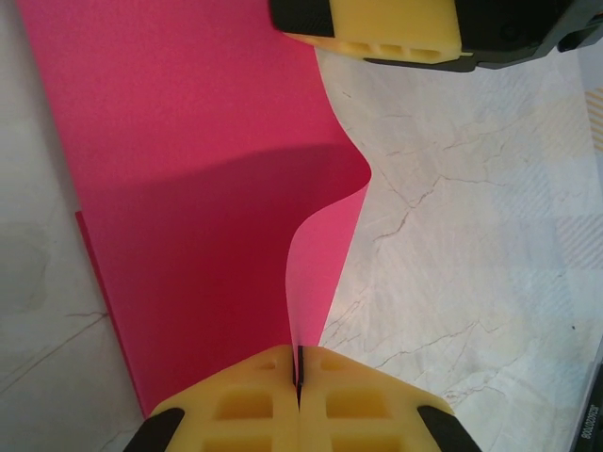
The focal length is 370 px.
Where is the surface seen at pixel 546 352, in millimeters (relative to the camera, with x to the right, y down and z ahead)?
(195, 98, 285)

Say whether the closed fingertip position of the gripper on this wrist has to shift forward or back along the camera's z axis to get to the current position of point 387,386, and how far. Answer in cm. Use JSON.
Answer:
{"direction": "back", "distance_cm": 2.4}

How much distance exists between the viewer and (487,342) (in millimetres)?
216

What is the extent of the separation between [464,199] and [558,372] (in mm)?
199

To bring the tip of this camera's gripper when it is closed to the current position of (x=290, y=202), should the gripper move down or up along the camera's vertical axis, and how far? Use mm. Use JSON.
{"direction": "up", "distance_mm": 43}

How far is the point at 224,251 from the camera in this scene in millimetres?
105

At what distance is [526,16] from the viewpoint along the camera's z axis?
0.343 feet

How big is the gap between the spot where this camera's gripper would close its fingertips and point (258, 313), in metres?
0.023

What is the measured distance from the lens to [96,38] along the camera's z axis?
0.286 ft

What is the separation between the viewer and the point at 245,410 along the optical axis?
0.071m

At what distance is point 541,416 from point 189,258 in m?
0.293

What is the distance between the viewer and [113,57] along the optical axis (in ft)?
0.293

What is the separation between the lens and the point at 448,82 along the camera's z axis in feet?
0.689

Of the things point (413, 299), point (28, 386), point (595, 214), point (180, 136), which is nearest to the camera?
point (28, 386)

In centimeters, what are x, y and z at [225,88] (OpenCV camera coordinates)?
(-2.1, -4.1, 11.0)

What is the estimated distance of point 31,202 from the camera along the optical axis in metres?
0.078

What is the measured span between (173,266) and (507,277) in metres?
0.228

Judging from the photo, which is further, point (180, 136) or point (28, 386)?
point (180, 136)

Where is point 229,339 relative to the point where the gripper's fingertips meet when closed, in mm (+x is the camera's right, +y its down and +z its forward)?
(-19, -4, 10)

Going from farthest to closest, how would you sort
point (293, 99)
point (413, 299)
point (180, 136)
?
point (413, 299) > point (293, 99) > point (180, 136)

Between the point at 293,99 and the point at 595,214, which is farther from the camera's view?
the point at 595,214

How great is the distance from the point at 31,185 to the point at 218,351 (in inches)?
2.36

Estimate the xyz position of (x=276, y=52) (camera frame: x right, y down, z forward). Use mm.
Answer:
(-7, -59, 125)

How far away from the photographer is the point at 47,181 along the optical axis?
0.080m

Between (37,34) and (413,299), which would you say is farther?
(413,299)

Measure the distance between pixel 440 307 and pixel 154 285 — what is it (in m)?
0.143

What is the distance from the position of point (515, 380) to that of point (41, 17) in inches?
11.57
